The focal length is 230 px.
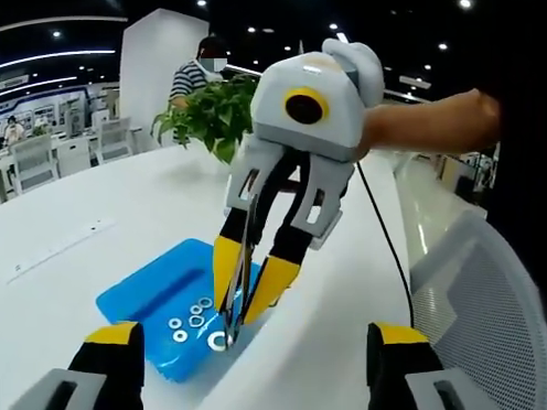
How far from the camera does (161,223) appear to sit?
0.445 meters

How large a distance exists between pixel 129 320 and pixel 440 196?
483.4 cm

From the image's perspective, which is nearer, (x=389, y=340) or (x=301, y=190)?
(x=389, y=340)

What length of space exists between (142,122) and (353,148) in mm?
3437

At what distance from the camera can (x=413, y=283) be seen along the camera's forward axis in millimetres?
357

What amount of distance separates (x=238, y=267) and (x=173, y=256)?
18.2 cm

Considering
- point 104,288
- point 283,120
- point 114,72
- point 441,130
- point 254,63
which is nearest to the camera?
point 283,120

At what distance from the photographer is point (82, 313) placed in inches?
7.97

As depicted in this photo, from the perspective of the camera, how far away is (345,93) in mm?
117

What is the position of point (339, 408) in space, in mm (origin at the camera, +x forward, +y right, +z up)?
(154, 70, -193)

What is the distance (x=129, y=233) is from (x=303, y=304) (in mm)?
352

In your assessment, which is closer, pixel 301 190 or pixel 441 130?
pixel 301 190

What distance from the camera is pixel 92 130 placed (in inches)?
90.59

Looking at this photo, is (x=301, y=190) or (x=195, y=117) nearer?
(x=301, y=190)

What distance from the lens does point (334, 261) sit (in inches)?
15.20

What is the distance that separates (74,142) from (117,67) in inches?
126.68

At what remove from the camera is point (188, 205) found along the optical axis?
53.2cm

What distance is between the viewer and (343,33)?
3257mm

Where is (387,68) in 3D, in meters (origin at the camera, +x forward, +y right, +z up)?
(4.380, 2.763, 3.263)

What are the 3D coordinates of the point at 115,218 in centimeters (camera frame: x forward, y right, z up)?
(43.7, -35.4, -2.6)

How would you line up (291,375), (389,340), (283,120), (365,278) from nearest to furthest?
(389,340)
(283,120)
(291,375)
(365,278)

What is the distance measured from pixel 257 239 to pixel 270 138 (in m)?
0.075

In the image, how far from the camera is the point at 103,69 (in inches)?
135.47
